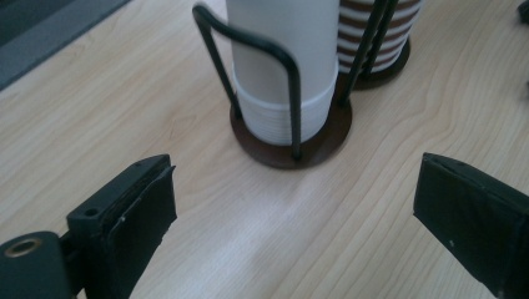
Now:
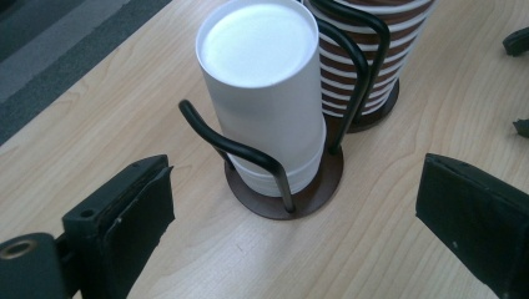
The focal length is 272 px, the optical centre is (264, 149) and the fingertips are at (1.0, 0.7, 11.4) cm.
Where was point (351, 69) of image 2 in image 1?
[367, 6]
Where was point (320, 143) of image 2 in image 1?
[332, 78]
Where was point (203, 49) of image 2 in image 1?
out of view
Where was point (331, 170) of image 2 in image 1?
[338, 122]
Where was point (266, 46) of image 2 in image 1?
out of view
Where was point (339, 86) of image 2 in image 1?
[353, 31]
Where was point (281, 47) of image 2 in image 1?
out of view
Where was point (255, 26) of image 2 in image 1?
out of view
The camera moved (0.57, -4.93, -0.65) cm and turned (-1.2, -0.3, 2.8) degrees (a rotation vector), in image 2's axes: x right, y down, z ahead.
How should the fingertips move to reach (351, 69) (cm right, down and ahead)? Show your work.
Match in image 1: (367, 6)
Lens distortion: small
Without the rotation = (367, 6) rotated by (1.2, 0.3, -2.8) degrees = (362, -7)
Parallax in y = -7 − 69 = -76 px
Pixels from centre = -7 − 149 = -156 px
Depth = (focal length × move down − pixels from centre × move ahead) ÷ parallax = (272 × (-4.93) − (-156) × (-0.65)) ÷ (-76) = (-1340.96 − 101.4) ÷ (-76) = -1442.36 ÷ (-76) = 19.0 cm
Right of the camera = (x − centre x) × depth ÷ focal length = (351 − 264) × 19.0 ÷ 272 = 6.1 cm
Down from the camera = (y − centre y) × depth ÷ focal length = (69 − 149) × 19.0 ÷ 272 = -5.6 cm
From the fingertips = (right, down, depth) − fingertips = (6.1, -5.6, 19.0) − (1.0, 0.7, 11.4) = (5.1, -6.3, 7.6) cm
Between the fingers? no
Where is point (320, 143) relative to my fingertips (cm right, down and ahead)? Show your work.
Match in image 1: (332, 78)
Lens distortion: small
Without the rotation = (332, 78) rotated by (1.2, 0.3, -2.8) degrees = (330, 68)
Parallax in y = 68 − 143 = -75 px
Pixels from centre = 68 − 149 = -81 px
Depth = (focal length × move down − pixels from centre × move ahead) ÷ parallax = (272 × (-4.93) − (-81) × (-0.65)) ÷ (-75) = (-1340.96 − 52.65) ÷ (-75) = -1393.61 ÷ (-75) = 18.6 cm
Right of the camera = (x − centre x) × depth ÷ focal length = (320 − 264) × 18.6 ÷ 272 = 3.8 cm
Down from the camera = (y − centre y) × depth ÷ focal length = (143 − 149) × 18.6 ÷ 272 = -0.4 cm
From the fingertips = (right, down, depth) − fingertips = (3.8, -0.4, 18.6) − (1.0, 0.7, 11.4) = (2.8, -1.1, 7.2) cm
Between the fingers? no
